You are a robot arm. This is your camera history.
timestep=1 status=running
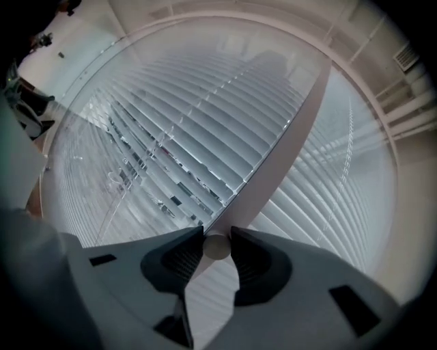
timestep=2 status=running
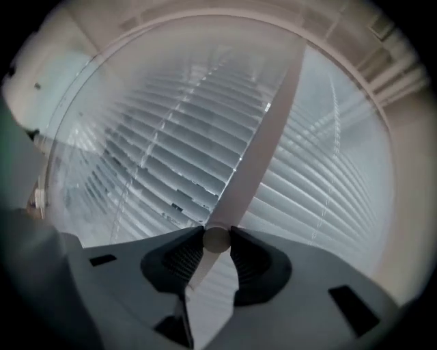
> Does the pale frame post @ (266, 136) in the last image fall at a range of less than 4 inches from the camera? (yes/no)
No
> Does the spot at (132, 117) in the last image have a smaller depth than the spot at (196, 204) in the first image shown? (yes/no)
No
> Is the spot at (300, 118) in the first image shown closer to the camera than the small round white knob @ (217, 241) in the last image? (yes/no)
No
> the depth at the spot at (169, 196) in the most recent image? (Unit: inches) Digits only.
5.3
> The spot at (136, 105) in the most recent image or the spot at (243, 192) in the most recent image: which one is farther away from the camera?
spot at (136, 105) in the most recent image
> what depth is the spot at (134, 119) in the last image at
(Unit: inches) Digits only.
6.1
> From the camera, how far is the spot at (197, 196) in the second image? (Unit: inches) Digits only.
5.3
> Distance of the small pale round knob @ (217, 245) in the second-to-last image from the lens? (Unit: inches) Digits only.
3.9
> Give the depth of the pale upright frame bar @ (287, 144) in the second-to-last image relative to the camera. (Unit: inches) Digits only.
4.9
